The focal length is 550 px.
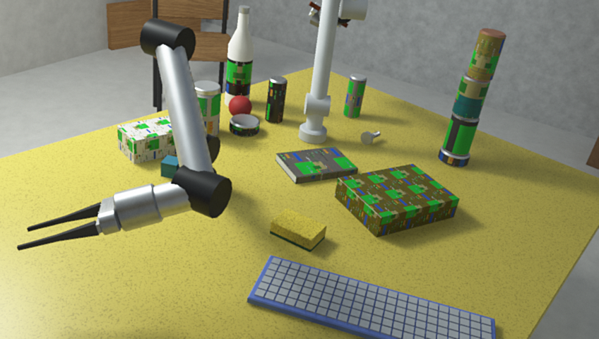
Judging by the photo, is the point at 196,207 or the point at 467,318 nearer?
the point at 196,207

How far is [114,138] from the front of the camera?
1.419 metres

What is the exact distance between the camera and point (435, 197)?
1266 mm

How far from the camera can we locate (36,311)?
2.918 feet

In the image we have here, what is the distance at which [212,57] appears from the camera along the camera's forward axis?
109.11 inches

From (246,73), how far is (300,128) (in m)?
0.254

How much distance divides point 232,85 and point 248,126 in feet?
0.674

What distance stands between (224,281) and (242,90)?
30.93 inches

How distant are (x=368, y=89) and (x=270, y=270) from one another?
1.104m

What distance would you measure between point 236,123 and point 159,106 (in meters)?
1.453

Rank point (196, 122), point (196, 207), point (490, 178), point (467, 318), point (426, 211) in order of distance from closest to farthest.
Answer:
1. point (196, 207)
2. point (196, 122)
3. point (467, 318)
4. point (426, 211)
5. point (490, 178)

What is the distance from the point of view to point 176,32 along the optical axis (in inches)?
38.20

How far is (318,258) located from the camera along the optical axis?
1.102 m

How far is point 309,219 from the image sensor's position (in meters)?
1.161

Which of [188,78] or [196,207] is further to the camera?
[188,78]

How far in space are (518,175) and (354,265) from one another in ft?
2.267

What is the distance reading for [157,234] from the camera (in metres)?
1.101

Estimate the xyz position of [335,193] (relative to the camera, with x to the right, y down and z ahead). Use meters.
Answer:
(0.085, 0.058, 1.306)

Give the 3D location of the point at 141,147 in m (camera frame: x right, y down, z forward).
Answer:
(-0.379, -0.052, 1.312)

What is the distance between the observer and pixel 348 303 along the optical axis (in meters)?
0.978

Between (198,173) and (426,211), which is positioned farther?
(426,211)

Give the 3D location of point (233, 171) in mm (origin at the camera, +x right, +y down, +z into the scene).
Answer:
(-163, 6, 1351)

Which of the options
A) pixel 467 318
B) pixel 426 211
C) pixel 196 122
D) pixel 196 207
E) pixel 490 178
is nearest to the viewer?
pixel 196 207
